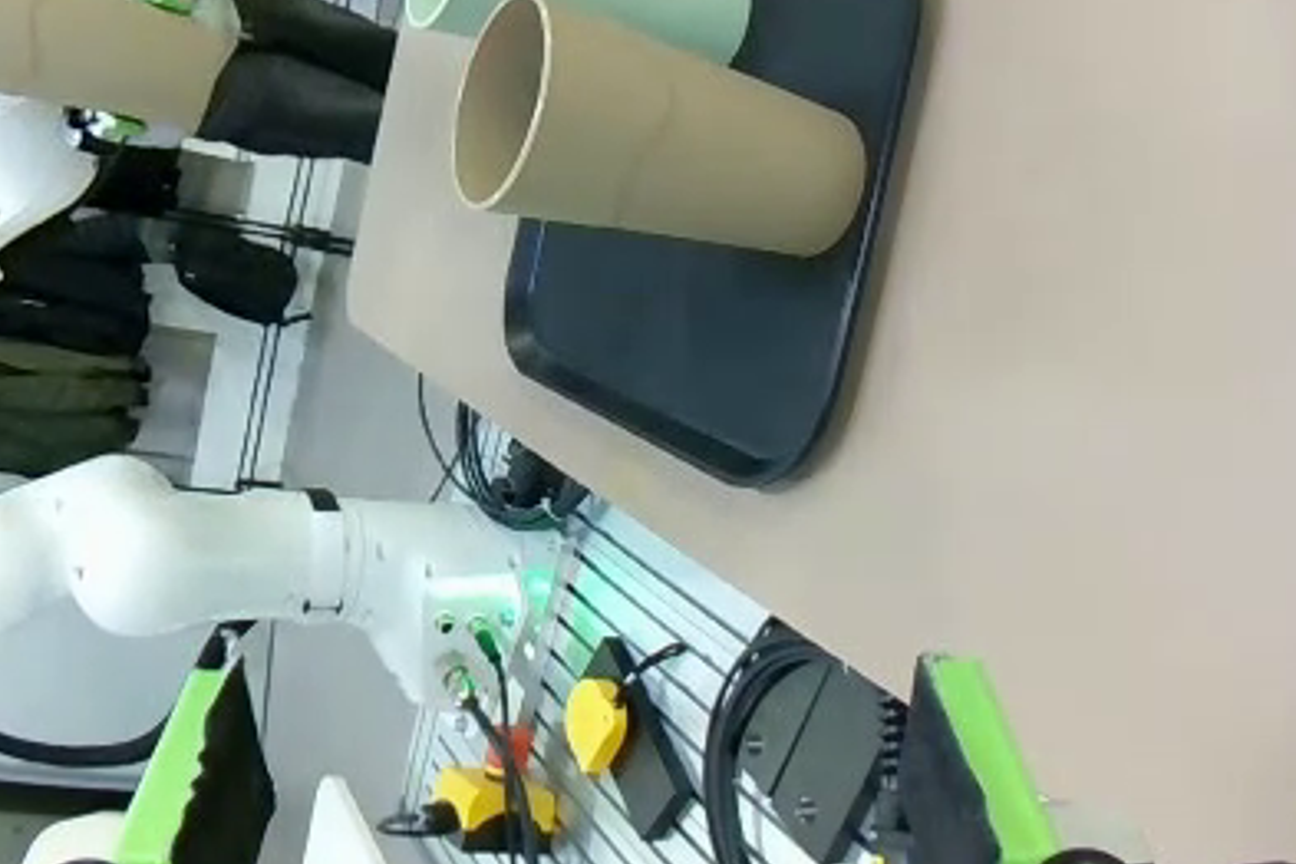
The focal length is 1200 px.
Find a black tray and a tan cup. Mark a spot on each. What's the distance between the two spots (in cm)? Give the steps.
Black tray: at (697, 344), depth ≈ 59.1 cm
Tan cup: at (588, 123), depth ≈ 42.2 cm
Gap in the image plane ≈ 9.6 cm
Depth gap = 59.1 − 42.2 = 16.9 cm
Straight-line distance = √(gap in the image plane² + depth gap²) = √(9.6² + 16.9²) = 19.4 cm
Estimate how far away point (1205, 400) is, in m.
0.332
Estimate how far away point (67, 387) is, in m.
3.911
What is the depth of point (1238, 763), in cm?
29.8
